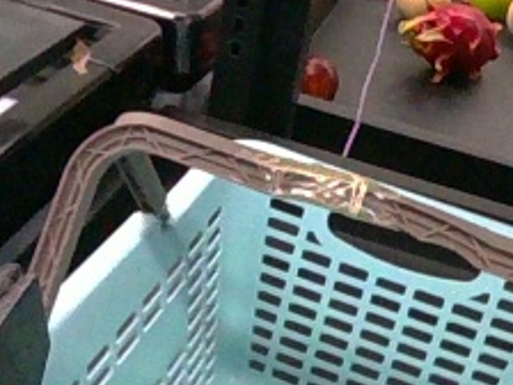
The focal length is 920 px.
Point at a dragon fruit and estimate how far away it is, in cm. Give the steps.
Pixel: (454, 35)
Endpoints: (435, 8), (480, 75)
Size in the image = √((480 - 435)² + (75 - 8)²) = 81 px
Physical size ≈ 11.2 cm
Distance = focal length × physical size / size in the image = 920 × 11.2 / 81 = 127.2 cm
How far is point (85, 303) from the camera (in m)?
0.46
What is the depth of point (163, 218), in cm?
53.7
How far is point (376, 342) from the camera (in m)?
0.66
